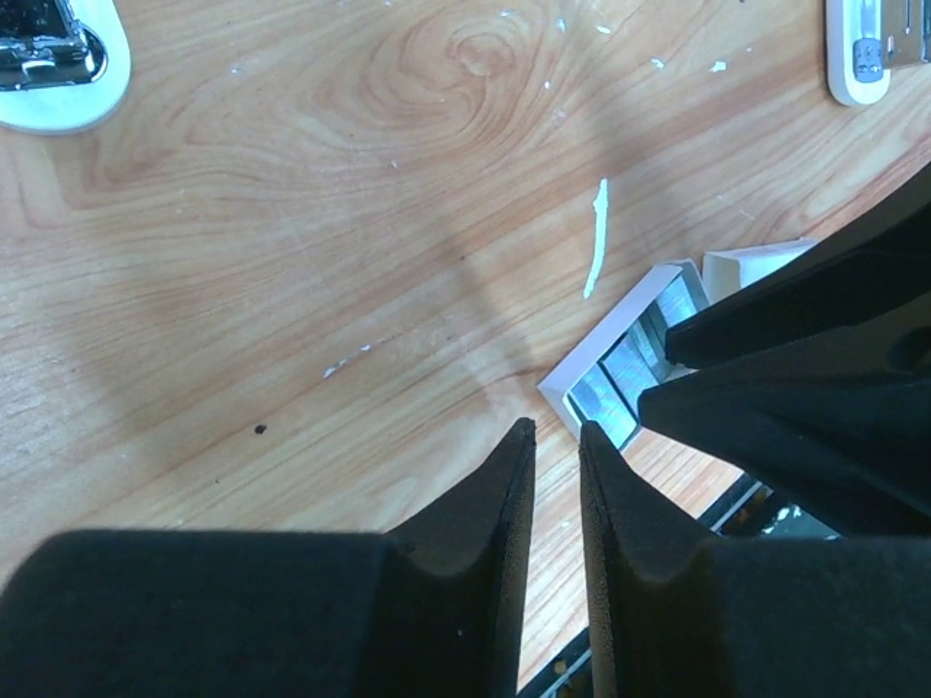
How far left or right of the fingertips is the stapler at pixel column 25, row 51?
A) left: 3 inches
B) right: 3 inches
A
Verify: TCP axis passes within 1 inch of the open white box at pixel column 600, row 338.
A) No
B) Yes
B
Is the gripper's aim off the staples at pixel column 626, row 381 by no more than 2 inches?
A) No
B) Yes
B
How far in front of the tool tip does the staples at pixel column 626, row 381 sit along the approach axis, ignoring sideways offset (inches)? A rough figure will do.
1 inch
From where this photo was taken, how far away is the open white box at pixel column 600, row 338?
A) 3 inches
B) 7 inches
B
